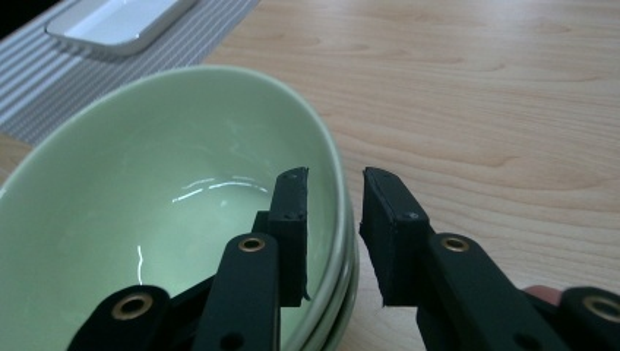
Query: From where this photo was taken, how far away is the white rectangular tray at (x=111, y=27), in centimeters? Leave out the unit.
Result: 39.6
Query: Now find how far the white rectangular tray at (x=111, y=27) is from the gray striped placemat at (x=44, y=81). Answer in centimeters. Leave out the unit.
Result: 10.5
